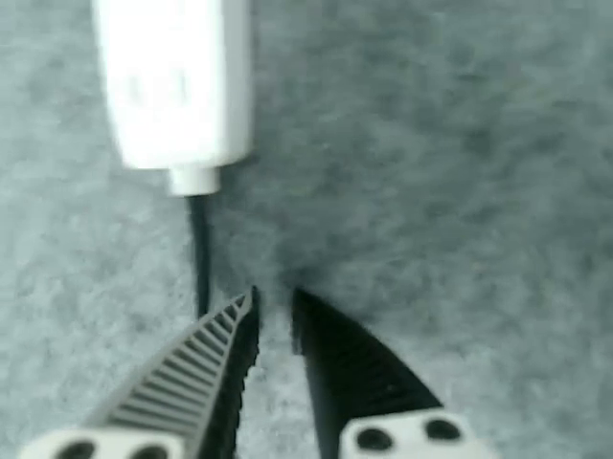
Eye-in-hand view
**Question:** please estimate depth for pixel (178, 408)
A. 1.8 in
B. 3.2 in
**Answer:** B

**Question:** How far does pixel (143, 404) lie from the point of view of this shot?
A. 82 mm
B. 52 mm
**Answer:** A

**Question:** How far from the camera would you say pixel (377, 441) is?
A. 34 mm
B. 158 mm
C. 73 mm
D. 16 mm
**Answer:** C

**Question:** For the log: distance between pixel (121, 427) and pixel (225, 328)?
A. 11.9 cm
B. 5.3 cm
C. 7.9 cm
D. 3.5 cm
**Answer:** D

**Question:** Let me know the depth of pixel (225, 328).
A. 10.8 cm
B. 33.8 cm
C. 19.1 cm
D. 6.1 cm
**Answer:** A

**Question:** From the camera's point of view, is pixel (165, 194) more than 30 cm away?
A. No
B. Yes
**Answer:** A

